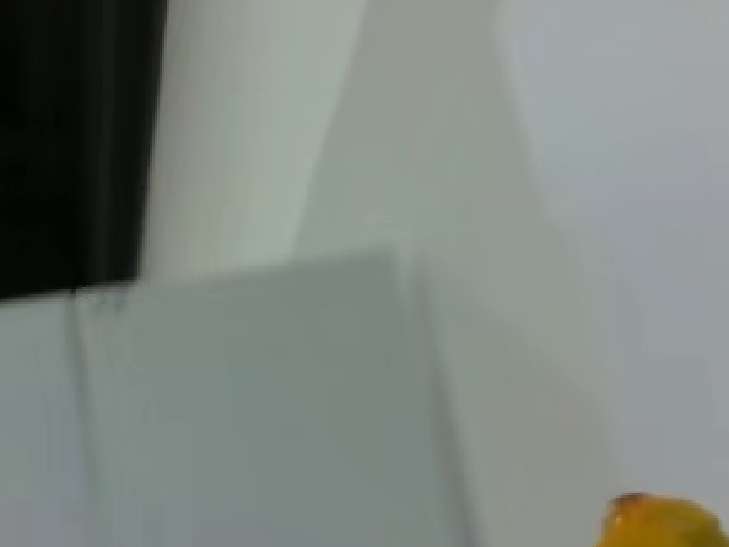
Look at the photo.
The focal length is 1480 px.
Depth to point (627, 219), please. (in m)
1.02

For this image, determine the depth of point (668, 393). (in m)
0.99

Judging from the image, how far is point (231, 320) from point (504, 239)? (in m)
0.45

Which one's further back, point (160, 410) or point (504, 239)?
point (160, 410)

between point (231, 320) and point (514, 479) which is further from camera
point (231, 320)

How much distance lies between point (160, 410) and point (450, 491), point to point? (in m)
0.32

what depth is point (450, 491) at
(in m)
1.55

